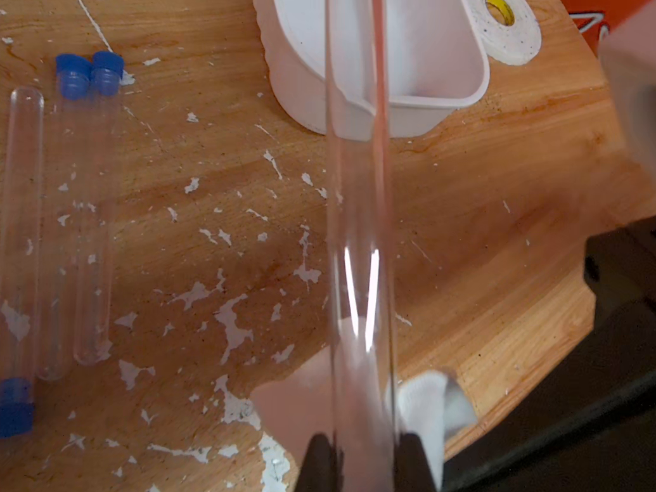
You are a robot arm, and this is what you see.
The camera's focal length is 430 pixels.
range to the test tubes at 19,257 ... 221 mm
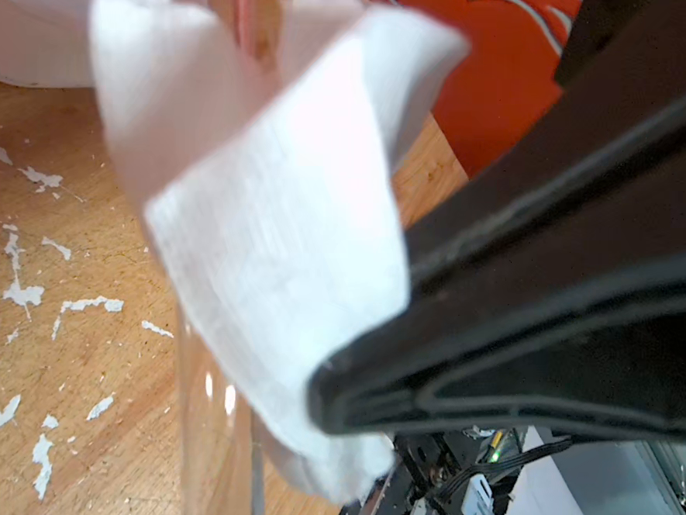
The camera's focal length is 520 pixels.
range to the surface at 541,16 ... 615 mm
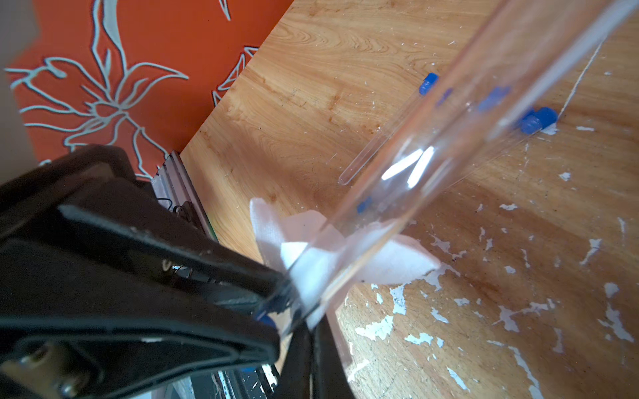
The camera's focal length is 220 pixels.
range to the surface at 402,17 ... 340 mm
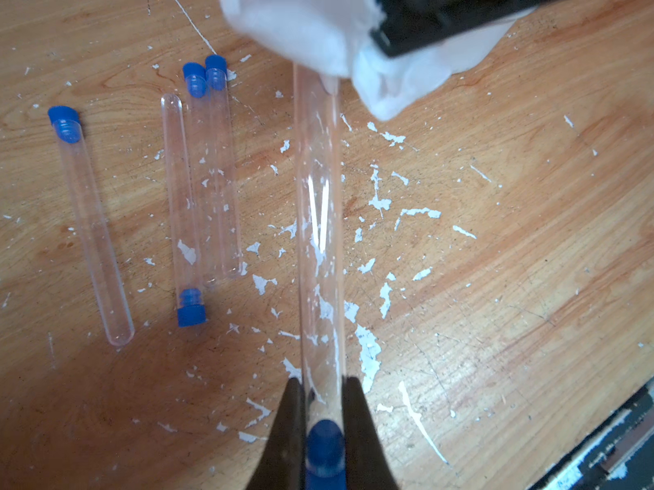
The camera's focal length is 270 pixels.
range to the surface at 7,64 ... 208 mm
